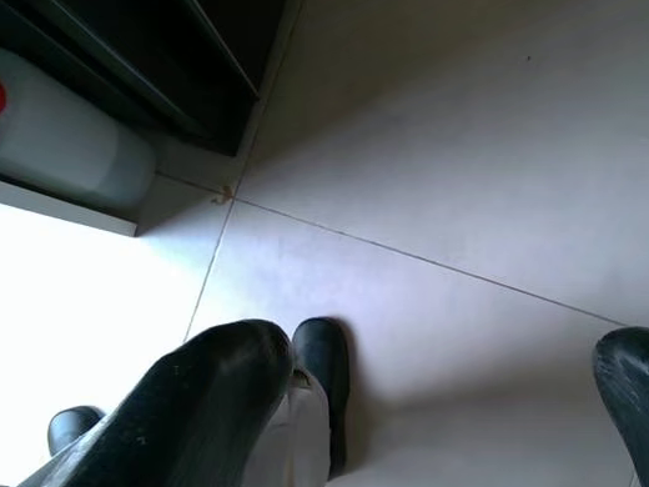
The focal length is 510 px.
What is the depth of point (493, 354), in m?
0.62
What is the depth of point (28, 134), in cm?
43.6
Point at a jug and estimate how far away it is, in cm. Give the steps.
Position in the image: (60, 147)
Edges: (30, 186), (86, 101)
Apparent size = √((86 − 30)² + (186 − 101)²) = 102 px
Real size ≈ 10.0 cm
Depth = focal length × real size / apparent size = 510 × 10.0 / 102 = 50.0 cm
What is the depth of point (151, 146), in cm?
63.2
